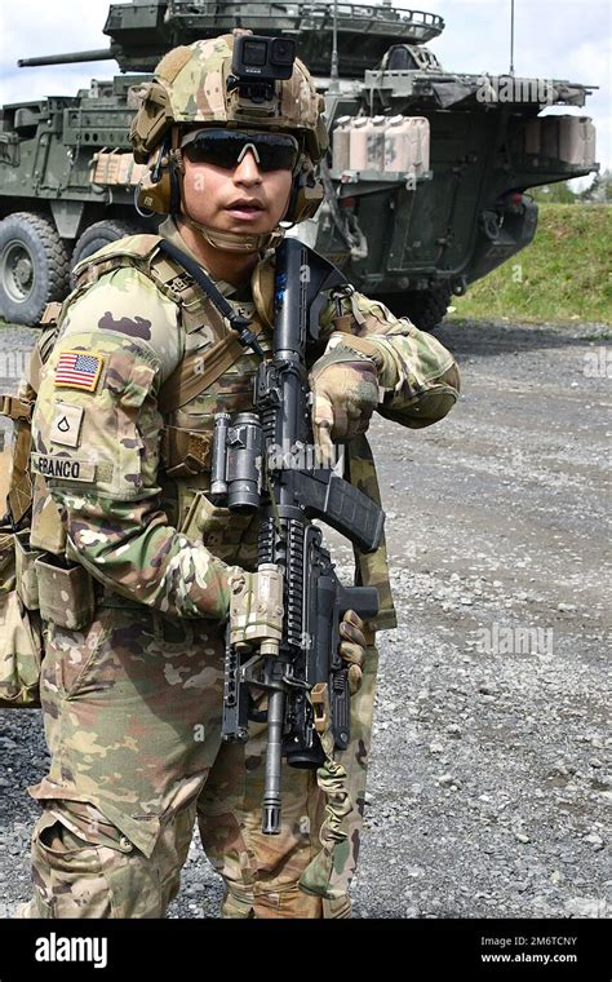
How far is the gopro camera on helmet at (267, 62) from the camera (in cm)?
250.6
